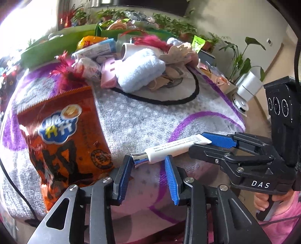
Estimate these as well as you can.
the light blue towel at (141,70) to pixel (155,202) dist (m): 0.18
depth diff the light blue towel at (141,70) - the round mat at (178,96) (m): -0.06
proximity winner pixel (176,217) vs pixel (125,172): pixel (125,172)
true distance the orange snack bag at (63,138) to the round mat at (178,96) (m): 0.20
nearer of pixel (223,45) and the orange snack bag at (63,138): orange snack bag at (63,138)
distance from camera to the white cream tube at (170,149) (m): 0.13
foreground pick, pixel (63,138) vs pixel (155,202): pixel (63,138)
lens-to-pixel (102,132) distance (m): 0.12
